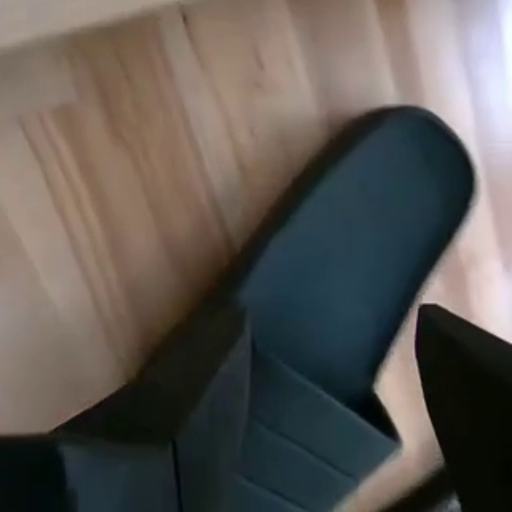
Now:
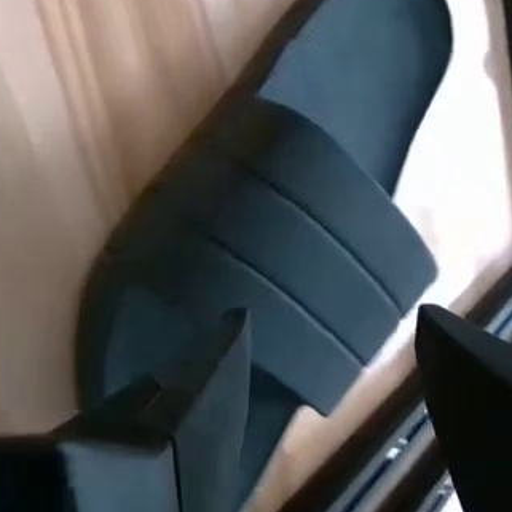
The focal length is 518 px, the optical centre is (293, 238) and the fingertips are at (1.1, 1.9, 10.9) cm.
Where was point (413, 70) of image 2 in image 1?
[431, 216]
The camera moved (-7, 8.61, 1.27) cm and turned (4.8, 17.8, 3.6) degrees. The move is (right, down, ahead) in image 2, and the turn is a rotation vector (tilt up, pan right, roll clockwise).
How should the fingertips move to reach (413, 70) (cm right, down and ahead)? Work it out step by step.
In image 1: (431, 216)
Lens distortion: small
Without the rotation = (431, 216) rotated by (-4.8, -17.8, -3.6) degrees = (267, 256)
Disparity in y = 256 - 70 = 186 px
Pixels from centre = 256 - 238 = 18 px
Depth = (focal length * move down - pixels from centre * move ahead) / disparity = (518 * 8.61 - 18 * 1.27) / 186 = (4459.98 - 22.86) / 186 = 4437.12 / 186 = 23.9 cm
Right of the camera = (x - centre x) * depth / focal length = (413 - 293) * 23.9 / 518 = 5.5 cm
Down from the camera = (y - centre y) * depth / focal length = (70 - 238) * 23.9 / 518 = -7.8 cm
From the fingertips = (right, down, depth) - fingertips = (5.5, -7.8, 23.9) - (1.1, 1.9, 10.9) = (4.4, -9.7, 13.0) cm
Between the fingers? no
